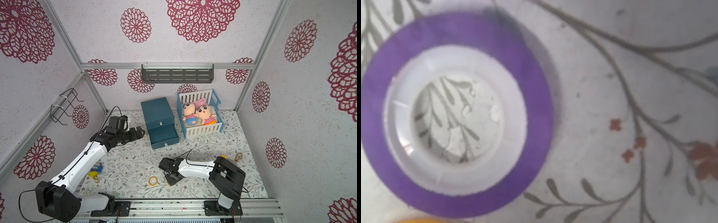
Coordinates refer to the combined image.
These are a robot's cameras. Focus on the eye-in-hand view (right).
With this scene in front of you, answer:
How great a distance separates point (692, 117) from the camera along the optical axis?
95 millimetres

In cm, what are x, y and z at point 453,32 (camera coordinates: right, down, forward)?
(-2.3, -1.9, 6.8)

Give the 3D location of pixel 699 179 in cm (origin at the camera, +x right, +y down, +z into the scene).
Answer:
(5.0, 2.2, 10.0)

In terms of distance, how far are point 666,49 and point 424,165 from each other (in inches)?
3.05

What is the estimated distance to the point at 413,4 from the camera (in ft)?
0.229

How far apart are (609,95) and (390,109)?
0.065 meters

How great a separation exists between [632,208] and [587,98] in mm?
40

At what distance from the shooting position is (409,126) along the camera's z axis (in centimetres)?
7.2

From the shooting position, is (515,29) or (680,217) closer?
(515,29)

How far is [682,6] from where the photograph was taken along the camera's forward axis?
87mm

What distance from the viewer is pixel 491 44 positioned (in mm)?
71

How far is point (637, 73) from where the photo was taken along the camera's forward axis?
8.8 cm

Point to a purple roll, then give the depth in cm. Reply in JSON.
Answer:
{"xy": [453, 201], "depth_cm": 7.5}

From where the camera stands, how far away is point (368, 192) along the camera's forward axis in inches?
2.95

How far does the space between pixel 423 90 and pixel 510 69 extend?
0.026 m

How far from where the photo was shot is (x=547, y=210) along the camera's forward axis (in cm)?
9.1
